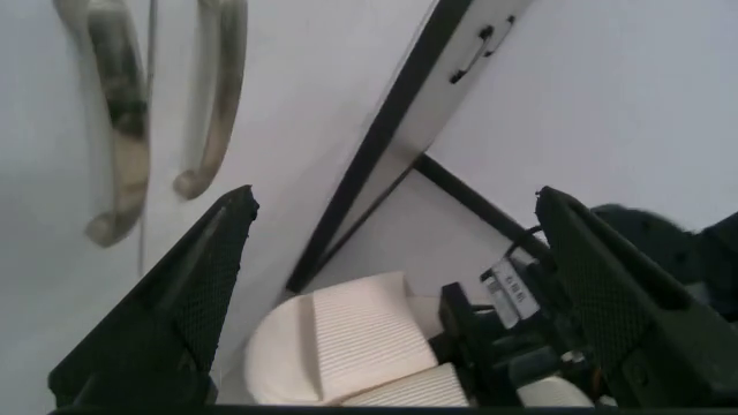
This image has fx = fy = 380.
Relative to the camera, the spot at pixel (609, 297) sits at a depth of 9 cm.
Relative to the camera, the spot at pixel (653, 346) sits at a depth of 7 cm.
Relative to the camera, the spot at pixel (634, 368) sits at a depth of 8 cm.
